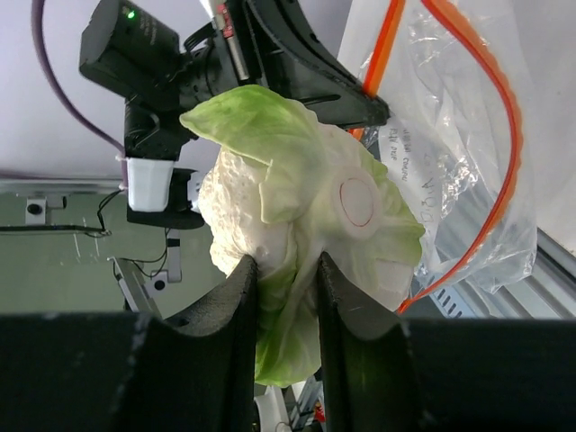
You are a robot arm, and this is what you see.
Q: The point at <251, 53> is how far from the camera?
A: ~244mm
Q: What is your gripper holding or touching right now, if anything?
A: Your gripper is holding a cauliflower with pale green leaves.
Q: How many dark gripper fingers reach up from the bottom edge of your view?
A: Two dark gripper fingers reach up from the bottom edge.
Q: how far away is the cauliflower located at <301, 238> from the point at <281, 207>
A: ~15mm
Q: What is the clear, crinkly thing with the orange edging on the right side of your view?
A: A clear plastic bag
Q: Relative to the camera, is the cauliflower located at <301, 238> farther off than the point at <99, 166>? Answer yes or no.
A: no
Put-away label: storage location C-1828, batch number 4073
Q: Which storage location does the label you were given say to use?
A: The label says to use storage location C-1828.
